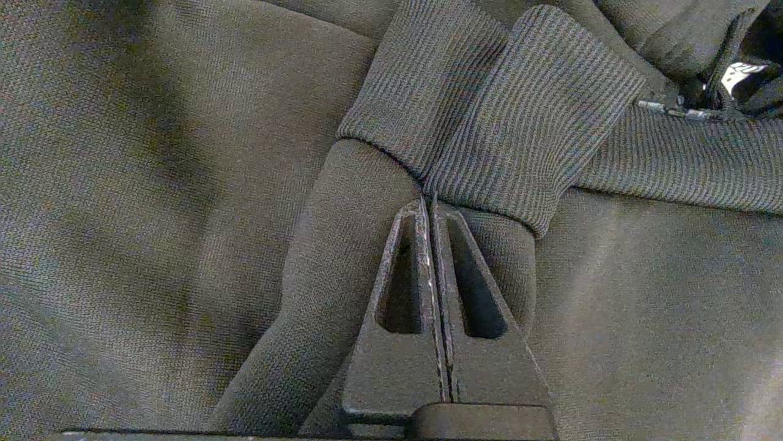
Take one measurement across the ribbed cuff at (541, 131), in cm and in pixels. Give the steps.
Real size ~ 4.3 cm
Opposite edges: (479, 89), (587, 163)
Size in pixels = sqrt((587 - 479)**2 + (163 - 89)**2) = 131 px
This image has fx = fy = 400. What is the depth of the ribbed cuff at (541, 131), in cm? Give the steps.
Distance = focal length * real size / size in pixels = 400 * 4.3 / 131 = 13.1 cm
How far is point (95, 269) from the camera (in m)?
0.110
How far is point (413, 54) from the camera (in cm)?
12.8
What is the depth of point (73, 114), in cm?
10.9
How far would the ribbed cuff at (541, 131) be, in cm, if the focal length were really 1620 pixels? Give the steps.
Distance = focal length * real size / size in pixels = 1620 * 4.3 / 131 = 53.2 cm
